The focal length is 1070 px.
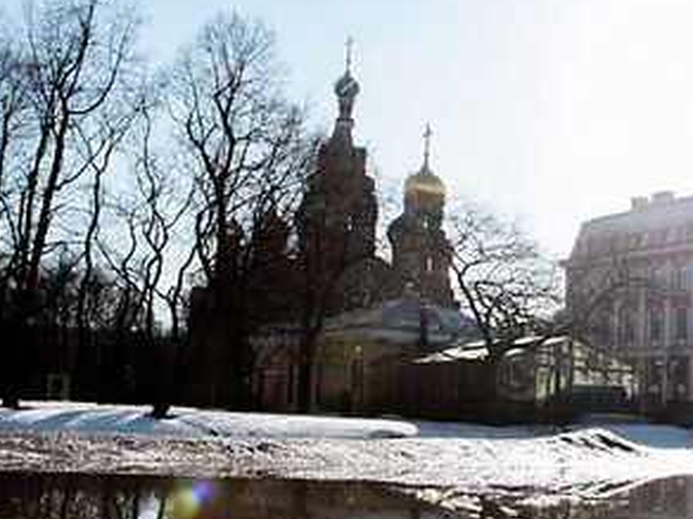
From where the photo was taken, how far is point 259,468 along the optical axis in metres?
8.19

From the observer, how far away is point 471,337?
57.3 m

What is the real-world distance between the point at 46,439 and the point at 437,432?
2343 centimetres

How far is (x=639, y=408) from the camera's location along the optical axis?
49.2 m

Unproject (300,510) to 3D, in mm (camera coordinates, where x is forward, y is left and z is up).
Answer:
(4976, 213, -1175)

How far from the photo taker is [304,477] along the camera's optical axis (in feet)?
23.8

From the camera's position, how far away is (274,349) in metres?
53.3

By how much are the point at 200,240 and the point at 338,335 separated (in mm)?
25055

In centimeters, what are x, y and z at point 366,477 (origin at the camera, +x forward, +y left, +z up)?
(731, -14, -150)

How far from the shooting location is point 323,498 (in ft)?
18.3

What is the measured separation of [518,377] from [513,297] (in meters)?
5.48

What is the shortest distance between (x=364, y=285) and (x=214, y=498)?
4898 cm

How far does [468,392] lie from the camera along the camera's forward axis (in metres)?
44.9

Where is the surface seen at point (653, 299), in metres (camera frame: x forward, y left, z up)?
(73.09, -21.37, -2.81)

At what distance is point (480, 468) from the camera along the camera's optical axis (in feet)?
27.4

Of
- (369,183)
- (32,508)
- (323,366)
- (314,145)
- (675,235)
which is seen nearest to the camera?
(32,508)

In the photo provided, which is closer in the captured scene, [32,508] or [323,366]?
[32,508]

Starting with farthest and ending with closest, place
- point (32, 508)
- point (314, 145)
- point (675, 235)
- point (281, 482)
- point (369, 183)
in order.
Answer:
point (675, 235) > point (369, 183) > point (314, 145) > point (281, 482) > point (32, 508)

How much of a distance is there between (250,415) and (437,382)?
24098 mm

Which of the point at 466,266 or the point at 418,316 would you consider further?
the point at 418,316

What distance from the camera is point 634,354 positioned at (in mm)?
74218

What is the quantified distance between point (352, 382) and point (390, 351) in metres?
3.04

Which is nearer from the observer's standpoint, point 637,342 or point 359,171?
point 359,171
